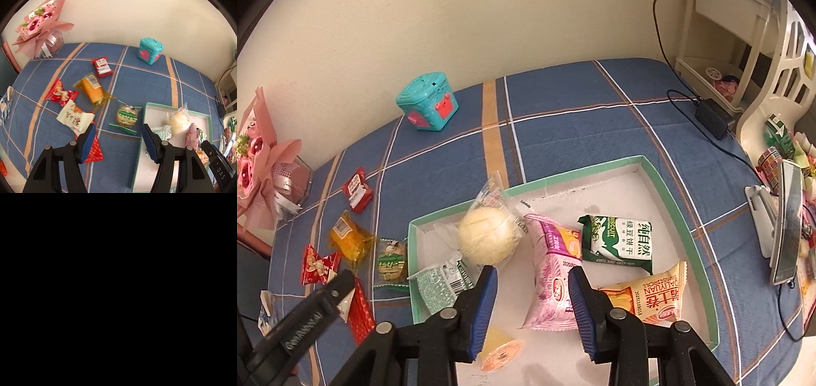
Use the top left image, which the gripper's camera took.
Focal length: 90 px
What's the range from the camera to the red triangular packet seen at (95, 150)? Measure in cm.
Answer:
18.5 cm
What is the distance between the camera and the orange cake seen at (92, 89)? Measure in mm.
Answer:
218 mm
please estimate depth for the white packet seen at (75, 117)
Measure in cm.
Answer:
19.2 cm
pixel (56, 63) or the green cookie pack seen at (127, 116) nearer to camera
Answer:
the green cookie pack seen at (127, 116)
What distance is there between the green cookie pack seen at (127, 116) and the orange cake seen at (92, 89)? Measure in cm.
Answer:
10.8 cm
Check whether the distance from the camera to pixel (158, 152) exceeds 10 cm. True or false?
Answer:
false
